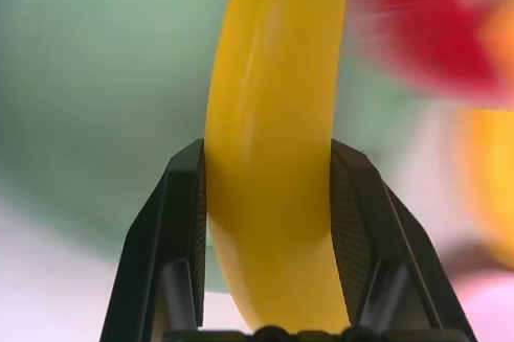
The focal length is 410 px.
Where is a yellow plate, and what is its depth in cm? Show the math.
Location: (270, 115)
Edges: (206, 120), (332, 119)
Size in the image = sqrt((332 - 206)**2 + (120 - 119)**2) = 126 px
True size ~ 3.5 cm
Depth = focal length * true size / size in the image = 410 * 3.5 / 126 = 11.4 cm
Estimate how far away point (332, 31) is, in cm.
10.9
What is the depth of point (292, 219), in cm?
11.5
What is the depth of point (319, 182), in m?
0.116
